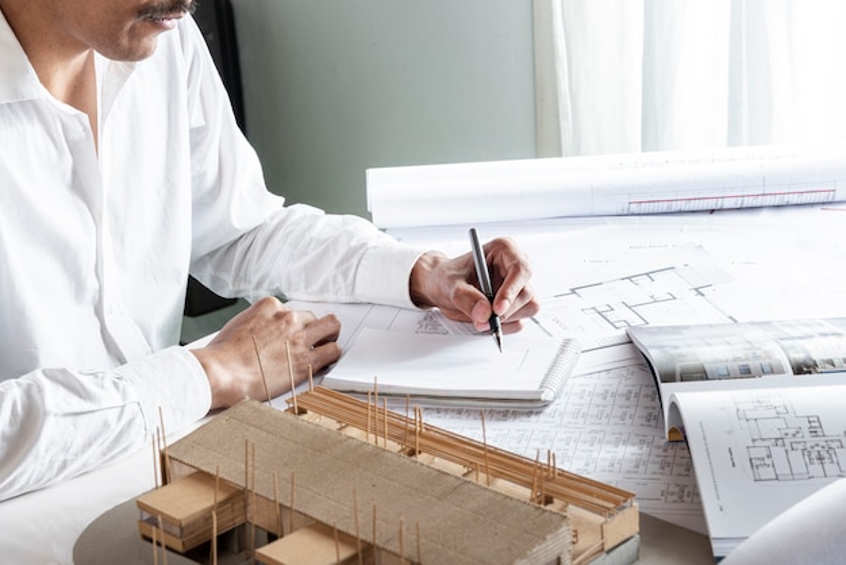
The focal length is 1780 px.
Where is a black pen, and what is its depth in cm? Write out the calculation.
Pixel: (485, 287)
Opposite edges: (472, 227), (502, 352)
Span in pixels = √((502 - 472)² + (352 - 227)²) = 129 px
Physical span ≈ 11.6 cm
Depth = focal length × physical span / span in pixels = 1780 × 11.6 / 129 = 160.1 cm
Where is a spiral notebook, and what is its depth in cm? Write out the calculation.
Pixel: (457, 369)
Opposite edges: (335, 366), (570, 372)
Span in pixels = √((570 - 335)² + (372 - 366)²) = 235 px
Physical span ≈ 19.8 cm
Depth = focal length × physical span / span in pixels = 1780 × 19.8 / 235 = 150.0 cm
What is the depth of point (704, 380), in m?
1.396
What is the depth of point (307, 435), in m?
1.266
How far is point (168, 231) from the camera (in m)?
1.776
